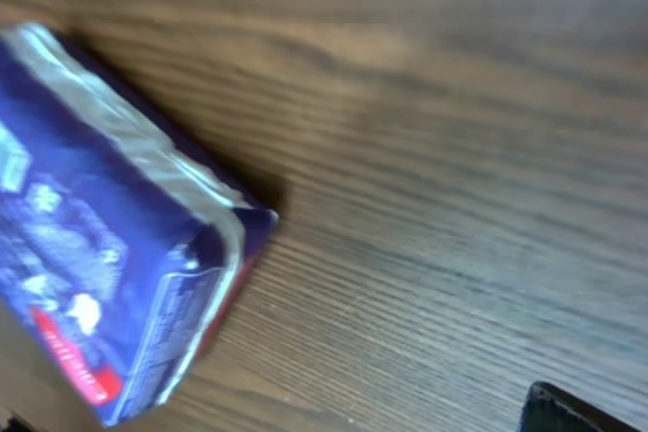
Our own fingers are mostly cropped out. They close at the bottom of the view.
- Would you say the barcode near (0, 155) is less than 29 centimeters from the gripper's fingertips? True or false?
- true
